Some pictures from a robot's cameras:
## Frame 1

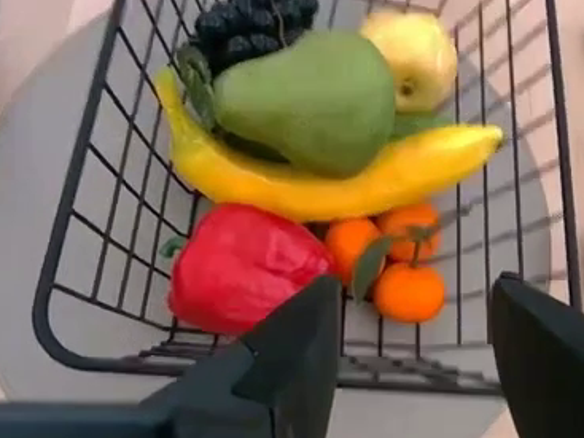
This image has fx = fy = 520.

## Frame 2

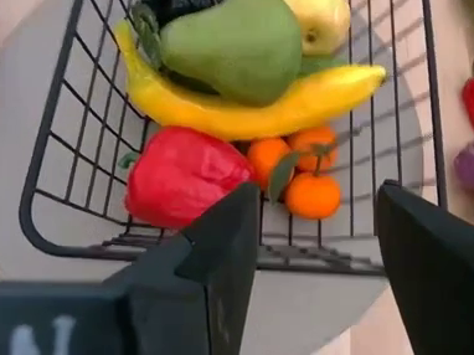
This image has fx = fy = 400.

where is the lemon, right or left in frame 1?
right
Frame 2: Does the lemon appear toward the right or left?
right
